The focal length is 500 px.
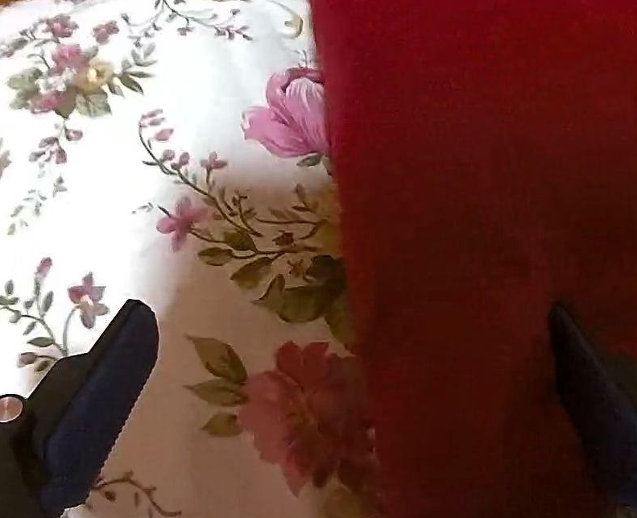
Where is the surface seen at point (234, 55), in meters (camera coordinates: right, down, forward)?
(-0.042, -0.097, 0.222)

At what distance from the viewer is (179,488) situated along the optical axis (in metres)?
0.117

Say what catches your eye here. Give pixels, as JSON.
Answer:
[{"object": "dark red knit garment", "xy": [527, 183]}]

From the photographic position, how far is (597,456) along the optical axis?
0.261 feet

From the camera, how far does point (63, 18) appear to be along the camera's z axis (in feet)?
0.795

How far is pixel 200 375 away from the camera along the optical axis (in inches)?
5.39

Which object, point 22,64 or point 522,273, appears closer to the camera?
point 522,273

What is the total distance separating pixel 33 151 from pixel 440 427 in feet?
0.604

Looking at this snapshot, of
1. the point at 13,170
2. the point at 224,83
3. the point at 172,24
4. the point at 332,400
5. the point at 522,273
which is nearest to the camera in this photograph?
the point at 522,273

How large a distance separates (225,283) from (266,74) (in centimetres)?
10.9

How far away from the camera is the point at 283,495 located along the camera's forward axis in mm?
117

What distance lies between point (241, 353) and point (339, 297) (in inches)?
1.36

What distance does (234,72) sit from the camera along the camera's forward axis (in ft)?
0.703

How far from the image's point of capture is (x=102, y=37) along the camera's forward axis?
0.229m

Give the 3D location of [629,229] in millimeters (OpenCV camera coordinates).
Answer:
(87, -5, 120)

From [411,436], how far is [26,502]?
74 millimetres

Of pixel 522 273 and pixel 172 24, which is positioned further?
pixel 172 24

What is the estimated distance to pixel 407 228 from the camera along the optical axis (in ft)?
0.390
